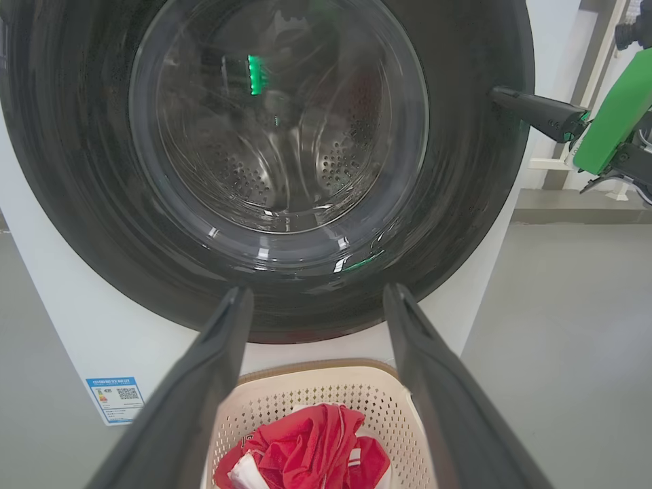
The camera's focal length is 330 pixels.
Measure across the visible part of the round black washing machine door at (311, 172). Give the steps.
True size ≈ 49.6 cm
Edge pixels: (23, 172), (517, 172)
Apparent size = 517 - 23 = 494 px
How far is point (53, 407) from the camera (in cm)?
59.2
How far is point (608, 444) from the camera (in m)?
0.59
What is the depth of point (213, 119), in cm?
36.4
